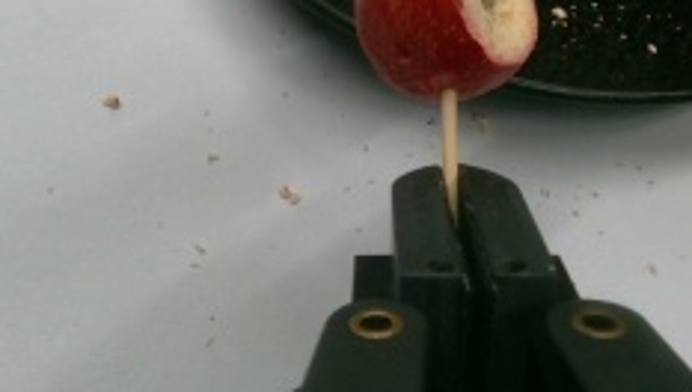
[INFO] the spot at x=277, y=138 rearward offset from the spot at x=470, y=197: 79 millimetres
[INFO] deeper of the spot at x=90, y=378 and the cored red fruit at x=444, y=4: the spot at x=90, y=378
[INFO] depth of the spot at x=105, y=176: 157 millimetres
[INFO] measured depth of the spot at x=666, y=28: 185 millimetres
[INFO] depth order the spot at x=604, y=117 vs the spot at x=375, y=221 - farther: the spot at x=604, y=117
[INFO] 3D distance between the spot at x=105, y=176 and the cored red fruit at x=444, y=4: 105 millimetres
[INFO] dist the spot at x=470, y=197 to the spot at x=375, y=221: 67 millimetres
